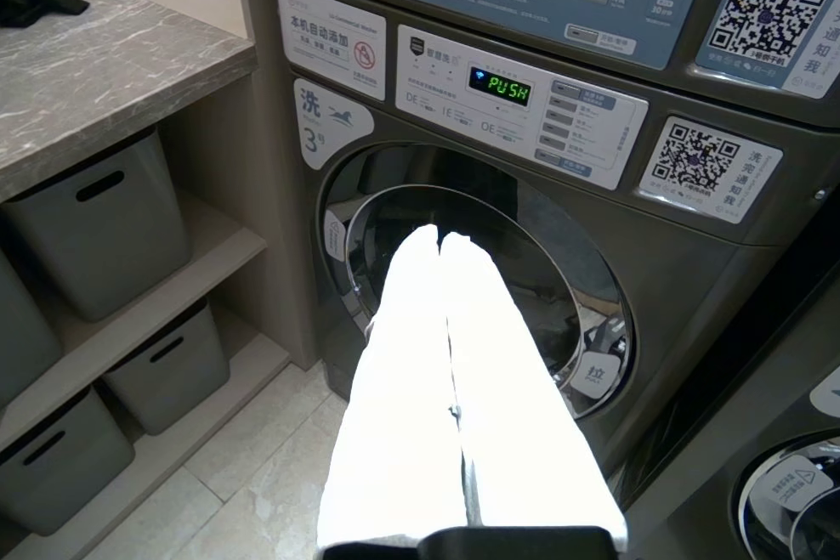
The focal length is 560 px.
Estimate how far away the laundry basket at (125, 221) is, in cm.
85.7
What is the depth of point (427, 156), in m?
0.714
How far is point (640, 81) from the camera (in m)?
0.502
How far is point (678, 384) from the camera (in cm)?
73.7
